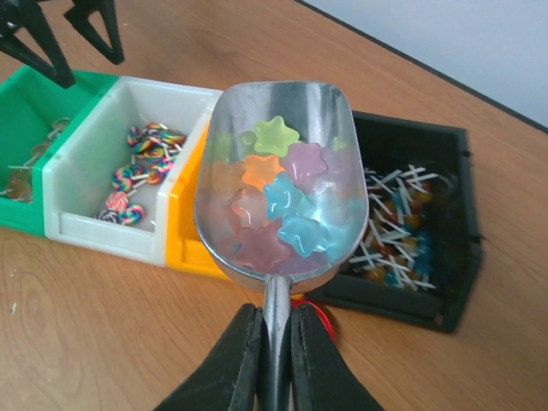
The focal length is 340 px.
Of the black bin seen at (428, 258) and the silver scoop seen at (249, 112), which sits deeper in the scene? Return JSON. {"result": "black bin"}
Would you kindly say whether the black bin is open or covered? It is open.
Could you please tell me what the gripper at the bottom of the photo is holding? A metal scoop
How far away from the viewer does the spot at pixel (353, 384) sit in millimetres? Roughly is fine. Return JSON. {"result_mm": 56}
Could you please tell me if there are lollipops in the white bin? Yes, there are.
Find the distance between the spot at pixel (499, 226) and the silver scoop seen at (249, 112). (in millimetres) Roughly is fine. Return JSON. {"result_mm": 320}
